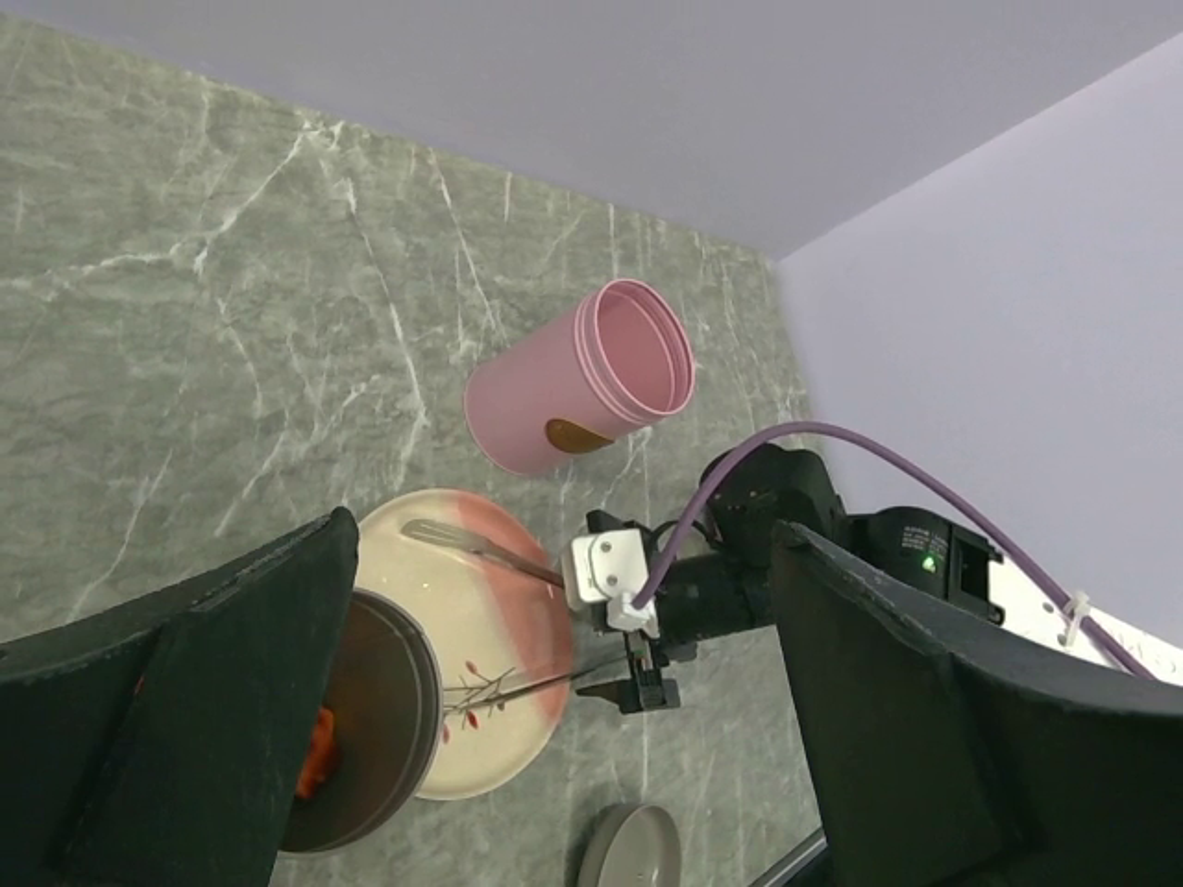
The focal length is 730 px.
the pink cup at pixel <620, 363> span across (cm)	9.8
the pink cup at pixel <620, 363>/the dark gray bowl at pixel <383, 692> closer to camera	dark gray bowl
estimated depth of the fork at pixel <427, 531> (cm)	51.9
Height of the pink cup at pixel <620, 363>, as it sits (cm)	15.4
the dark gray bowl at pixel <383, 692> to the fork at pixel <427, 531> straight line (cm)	19.2
